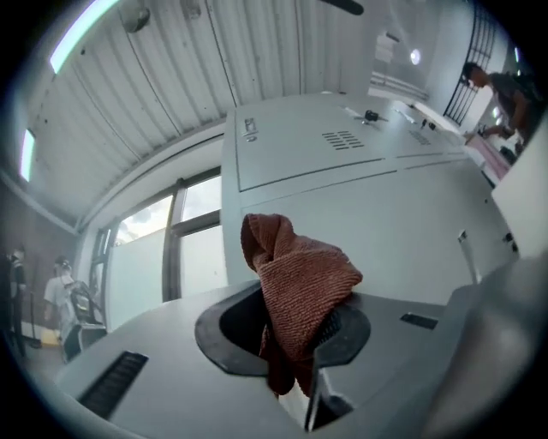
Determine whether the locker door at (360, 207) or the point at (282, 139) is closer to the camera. the locker door at (360, 207)
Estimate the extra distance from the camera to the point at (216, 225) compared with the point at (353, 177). 33.1 in
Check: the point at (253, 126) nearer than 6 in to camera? no
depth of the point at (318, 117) 10.3 in
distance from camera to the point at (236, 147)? 9.1 in
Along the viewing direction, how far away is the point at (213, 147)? 45.2 in
